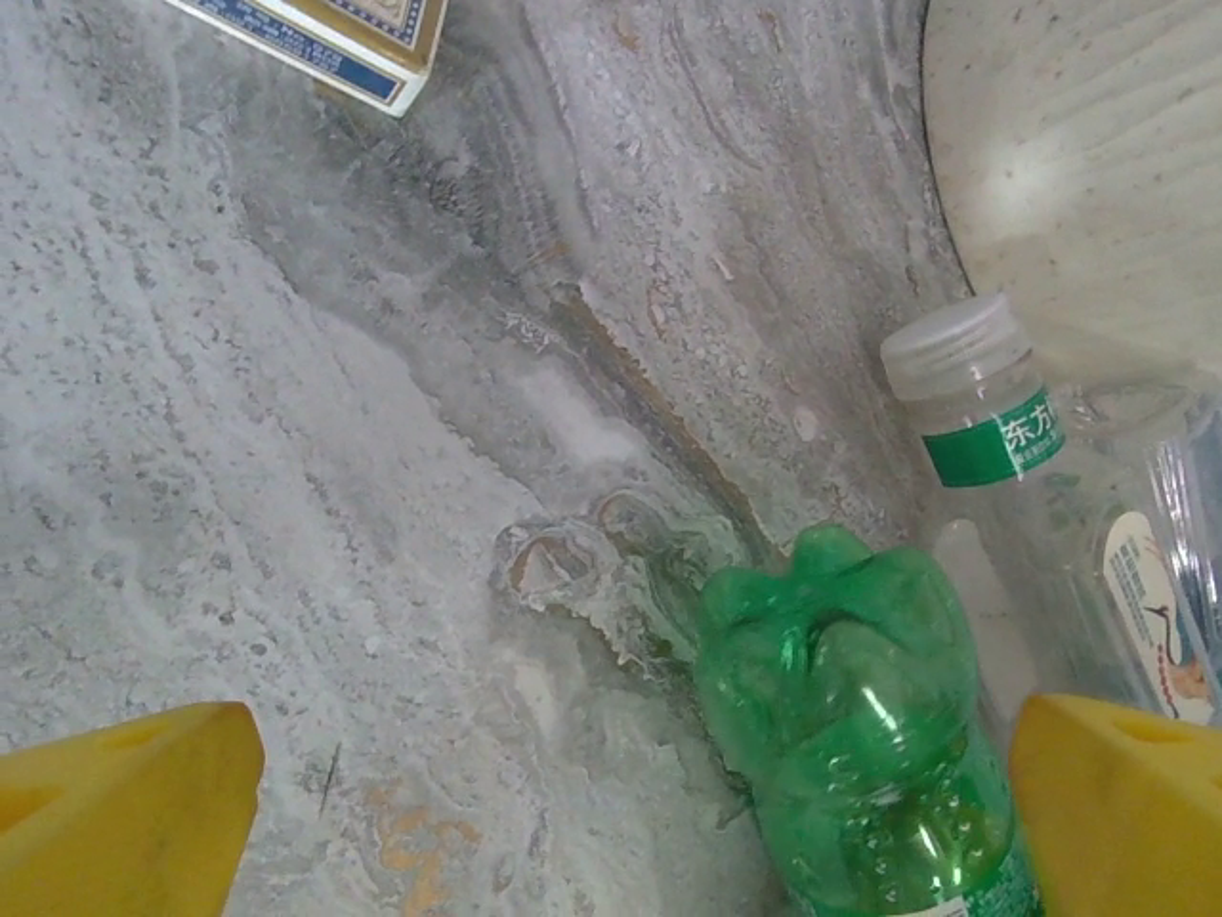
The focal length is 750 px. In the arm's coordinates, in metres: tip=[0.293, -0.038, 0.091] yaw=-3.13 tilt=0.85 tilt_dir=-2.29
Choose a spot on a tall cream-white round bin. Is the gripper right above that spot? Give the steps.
Tall cream-white round bin: pixel (1075, 109)
Going straight down, the gripper lands at: (410, 674)
Gap right in the image ≈ 0.187 m
Gap up in the image ≈ 0.166 m
Image right, in the arm's axes = (cos(yaw), sin(yaw)) = (cos(-3.13), sin(-3.13)) = (-1.000, -0.012)
Image up, in the arm's axes = (-sin(yaw), cos(yaw)) = (0.012, -1.000)
Move = gap right · image right + gap up · image up = 0.187 · (-1.000, -0.012) + 0.166 · (0.012, -1.000) = (-0.185, -0.168) m
Target = tip + move = (0.293, -0.038) + (-0.185, -0.168) = (0.108, -0.206) m
Distance to move = √((-0.185)² + (-0.168)²) = 0.250 m
Lined up (within 0.02 m)? 0.250 ≥ 0.02, so no
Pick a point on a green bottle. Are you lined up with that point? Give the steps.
Green bottle: pixel (833, 663)
Going straight down, the gripper lands at: (410, 674)
Gap right in the image ≈ 0.072 m
Gap up in the image ≈ 0.002 m
Image right, in the arm's axes = (cos(yaw), sin(yaw)) = (cos(-3.13), sin(-3.13)) = (-1.000, -0.012)
Image up, in the arm's axes = (-sin(yaw), cos(yaw)) = (0.012, -1.000)
Move = gap right · image right + gap up · image up = 0.072 · (-1.000, -0.012) + 0.002 · (0.012, -1.000) = (-0.072, -0.003) m
Target = tip + move = (0.293, -0.038) + (-0.072, -0.003) = (0.221, -0.041) m
Distance to move = √((-0.072)² + (-0.003)²) = 0.072 m
Lined up (within 0.02 m)? 0.072 ≥ 0.02, so no
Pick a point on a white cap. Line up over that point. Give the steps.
White cap: pixel (974, 339)
Going straight down, the gripper lands at: (410, 674)
Gap right in the image ≈ 0.145 m
Gap up in the image ≈ 0.086 m
Image right, in the arm's axes = (cos(yaw), sin(yaw)) = (cos(-3.13), sin(-3.13)) = (-1.000, -0.012)
Image up, in the arm's axes = (-sin(yaw), cos(yaw)) = (0.012, -1.000)
Move = gap right · image right + gap up · image up = 0.145 · (-1.000, -0.012) + 0.086 · (0.012, -1.000) = (-0.144, -0.088) m
Target = tip + move = (0.293, -0.038) + (-0.144, -0.088) = (0.149, -0.126) m
Distance to move = √((-0.144)² + (-0.088)²) = 0.169 m
Already lined up (within 0.02 m)? 0.169 ≥ 0.02, so no
